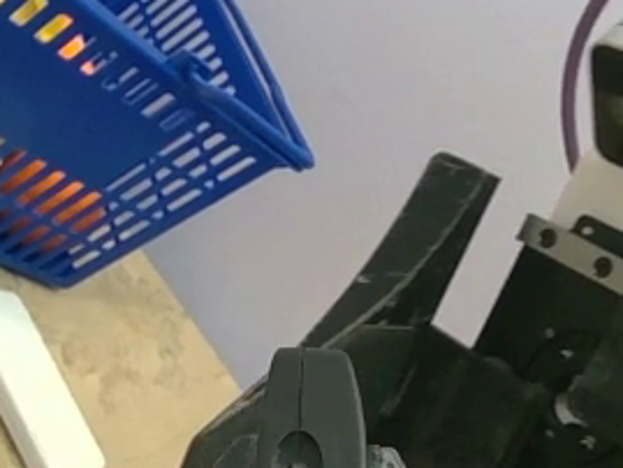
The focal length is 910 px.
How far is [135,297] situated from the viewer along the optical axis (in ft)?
2.49

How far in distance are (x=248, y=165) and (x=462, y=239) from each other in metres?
0.36

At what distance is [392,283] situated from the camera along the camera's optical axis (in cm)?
25.3

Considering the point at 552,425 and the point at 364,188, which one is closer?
the point at 552,425

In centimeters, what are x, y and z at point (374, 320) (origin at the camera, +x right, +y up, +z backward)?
(1.7, -2.4, -24.8)

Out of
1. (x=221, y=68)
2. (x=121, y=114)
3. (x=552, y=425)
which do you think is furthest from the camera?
(x=221, y=68)

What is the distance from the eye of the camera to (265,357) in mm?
842

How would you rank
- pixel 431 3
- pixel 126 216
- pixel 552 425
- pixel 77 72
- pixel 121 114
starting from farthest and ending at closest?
pixel 431 3 → pixel 126 216 → pixel 121 114 → pixel 77 72 → pixel 552 425

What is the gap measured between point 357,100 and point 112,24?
1.158 ft

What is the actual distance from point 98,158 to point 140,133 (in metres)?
0.03

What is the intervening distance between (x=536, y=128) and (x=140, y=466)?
0.42 m

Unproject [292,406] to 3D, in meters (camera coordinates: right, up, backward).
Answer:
(-0.002, -0.021, -0.110)

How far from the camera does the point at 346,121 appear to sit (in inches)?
31.62

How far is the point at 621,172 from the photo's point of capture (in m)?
0.25

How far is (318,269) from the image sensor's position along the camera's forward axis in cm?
82.0

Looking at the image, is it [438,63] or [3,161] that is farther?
[438,63]

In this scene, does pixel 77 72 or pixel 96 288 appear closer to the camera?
pixel 77 72

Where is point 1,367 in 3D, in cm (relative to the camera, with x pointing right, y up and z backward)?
(-18.0, -7.8, -53.1)

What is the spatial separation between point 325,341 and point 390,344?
0.02 m

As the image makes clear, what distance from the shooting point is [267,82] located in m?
0.68

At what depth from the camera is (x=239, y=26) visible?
72.5cm

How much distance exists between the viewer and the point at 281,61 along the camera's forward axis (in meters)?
0.82

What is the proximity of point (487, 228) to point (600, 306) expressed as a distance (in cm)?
53.6
